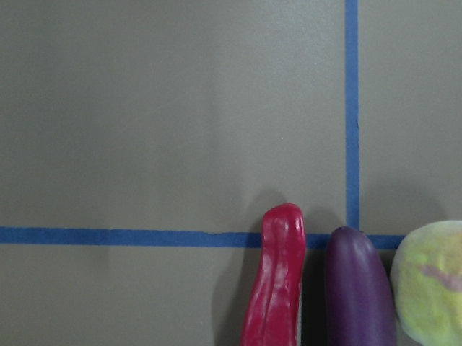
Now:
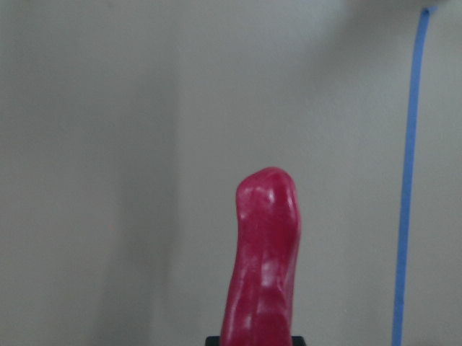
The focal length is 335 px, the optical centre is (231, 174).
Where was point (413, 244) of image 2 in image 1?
[366, 60]
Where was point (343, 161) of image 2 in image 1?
out of view
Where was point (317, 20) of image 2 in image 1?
out of view
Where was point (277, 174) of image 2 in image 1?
moved
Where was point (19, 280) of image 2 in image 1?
out of view
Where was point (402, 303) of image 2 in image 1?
[358, 132]
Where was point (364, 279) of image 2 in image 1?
[305, 104]
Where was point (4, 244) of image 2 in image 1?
out of view
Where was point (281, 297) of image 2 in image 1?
moved
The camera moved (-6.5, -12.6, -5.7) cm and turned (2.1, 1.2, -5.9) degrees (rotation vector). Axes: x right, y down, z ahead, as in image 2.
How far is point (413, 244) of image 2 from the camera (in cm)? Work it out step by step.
Same point in image 1: (366, 60)
Lens distortion: small
Without the rotation = (366, 60) rotated by (-2.1, -1.2, 5.9) degrees = (367, 88)
Shift in y = 88 - 244 = -156 px
Pixels from centre = 88 - 174 = -86 px
Depth = (focal length · move down - pixels from centre · move ahead) / shift = (335 · (-12.6) - (-86) · (-5.7)) / (-156) = (-4221 - 490.2) / (-156) = -4711.2 / (-156) = 30.2 cm
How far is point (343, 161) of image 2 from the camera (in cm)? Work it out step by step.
Same point in image 1: out of view, so can't triangulate
Estimated depth ≈ 29.5 cm
